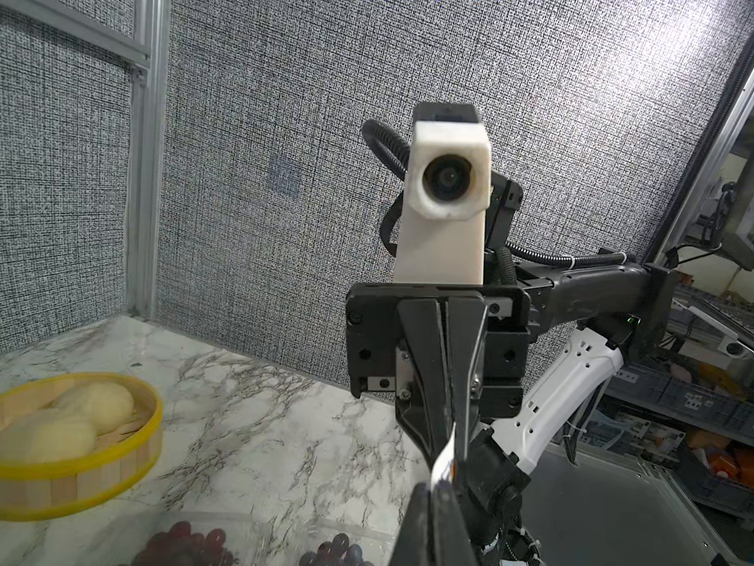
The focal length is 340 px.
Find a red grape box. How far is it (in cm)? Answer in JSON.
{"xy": [161, 556], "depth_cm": 29.2}
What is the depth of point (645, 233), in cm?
65.0
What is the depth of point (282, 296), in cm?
72.4
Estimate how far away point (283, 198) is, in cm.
66.6
